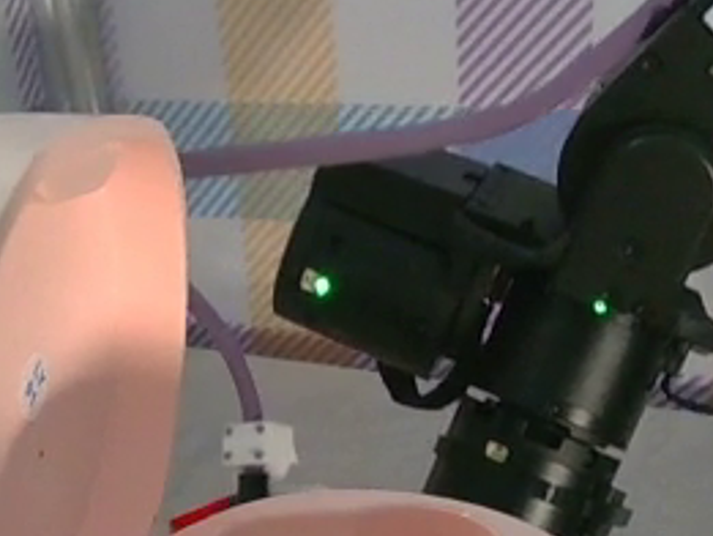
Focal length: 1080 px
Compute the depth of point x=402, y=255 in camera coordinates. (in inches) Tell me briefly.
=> Looks like 13.4 in.
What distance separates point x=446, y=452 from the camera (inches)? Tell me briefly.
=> Estimated at 13.6 in.
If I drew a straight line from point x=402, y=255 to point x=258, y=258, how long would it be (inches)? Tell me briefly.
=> roughly 19.6 in
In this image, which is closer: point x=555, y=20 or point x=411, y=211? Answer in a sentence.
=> I'd say point x=411, y=211.
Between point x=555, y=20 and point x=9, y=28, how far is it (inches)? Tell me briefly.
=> About 15.1 in apart.
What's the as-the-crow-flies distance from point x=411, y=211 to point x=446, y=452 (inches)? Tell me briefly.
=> Estimated: 3.1 in.
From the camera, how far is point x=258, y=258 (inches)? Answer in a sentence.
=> The camera is 32.7 in from point x=258, y=258.
